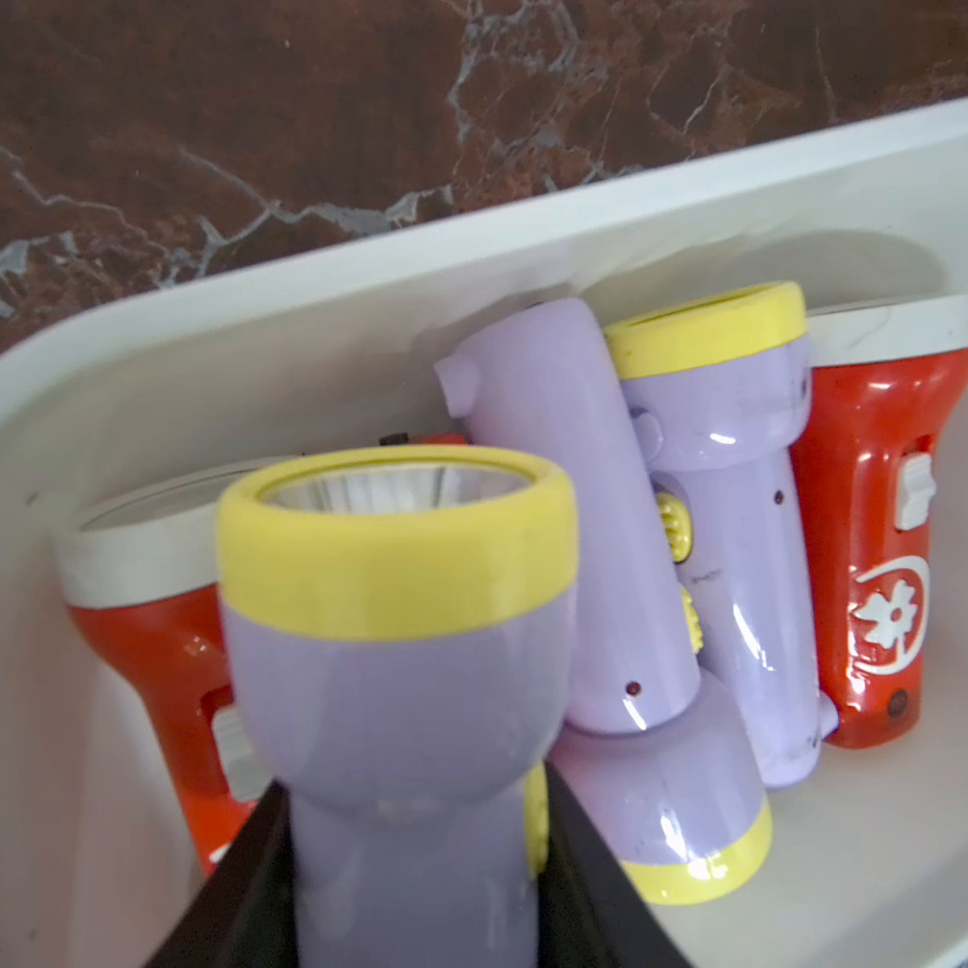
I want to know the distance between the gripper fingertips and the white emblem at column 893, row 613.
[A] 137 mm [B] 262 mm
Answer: [A] 137 mm
